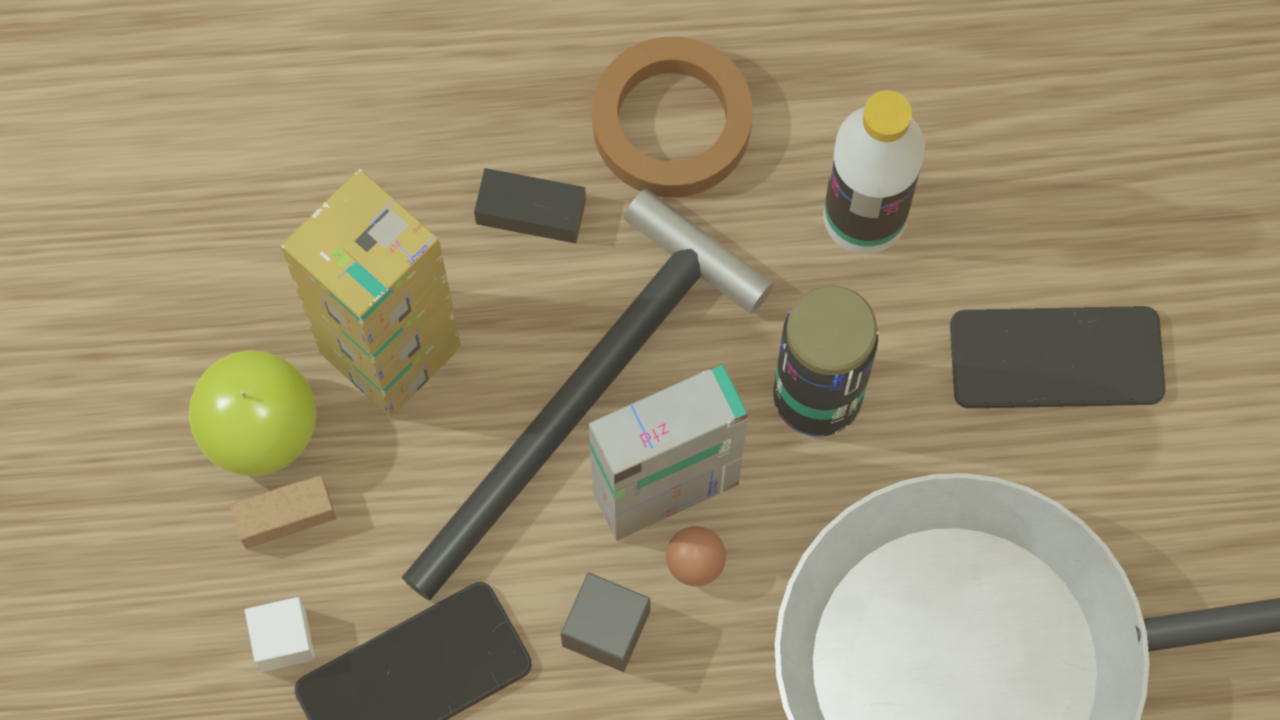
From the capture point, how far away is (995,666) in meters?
1.800

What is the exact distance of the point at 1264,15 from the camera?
194.4 centimetres

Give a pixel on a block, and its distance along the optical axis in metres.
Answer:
(605, 622), 1.767 metres

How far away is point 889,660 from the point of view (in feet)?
5.908

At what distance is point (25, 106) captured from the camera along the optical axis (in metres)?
1.923

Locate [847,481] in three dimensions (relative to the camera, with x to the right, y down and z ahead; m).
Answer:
(0.139, 0.082, 1.841)

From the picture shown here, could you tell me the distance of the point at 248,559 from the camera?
5.988 ft

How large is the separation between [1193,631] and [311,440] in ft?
1.954

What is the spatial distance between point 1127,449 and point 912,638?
198 mm

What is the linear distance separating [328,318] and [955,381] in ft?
1.409

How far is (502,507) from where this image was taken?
181.6 cm

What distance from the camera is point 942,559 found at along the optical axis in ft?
5.975

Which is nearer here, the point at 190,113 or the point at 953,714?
the point at 953,714

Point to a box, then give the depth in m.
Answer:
(668, 451), 1.674 m

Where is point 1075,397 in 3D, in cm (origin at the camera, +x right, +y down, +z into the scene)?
(29.4, 2.5, 185.0)

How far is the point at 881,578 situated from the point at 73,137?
639 millimetres

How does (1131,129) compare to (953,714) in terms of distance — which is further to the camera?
(1131,129)

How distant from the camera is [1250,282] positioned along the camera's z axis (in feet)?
6.181

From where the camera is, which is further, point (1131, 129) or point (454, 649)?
point (1131, 129)
